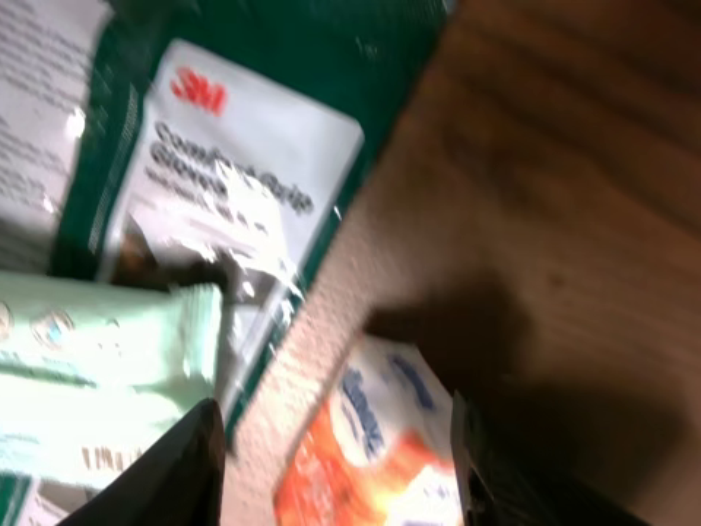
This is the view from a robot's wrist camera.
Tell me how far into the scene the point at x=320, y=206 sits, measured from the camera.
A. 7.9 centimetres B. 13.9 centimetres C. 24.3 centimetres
B
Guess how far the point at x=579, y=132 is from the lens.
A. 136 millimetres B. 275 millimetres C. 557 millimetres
A
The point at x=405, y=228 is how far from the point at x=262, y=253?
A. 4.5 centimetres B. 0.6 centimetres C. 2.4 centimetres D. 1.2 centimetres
A
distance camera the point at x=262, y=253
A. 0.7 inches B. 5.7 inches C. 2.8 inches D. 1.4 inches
B
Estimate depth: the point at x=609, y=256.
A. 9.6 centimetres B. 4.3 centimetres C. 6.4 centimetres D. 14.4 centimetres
D
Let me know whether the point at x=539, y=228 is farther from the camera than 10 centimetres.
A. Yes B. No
A
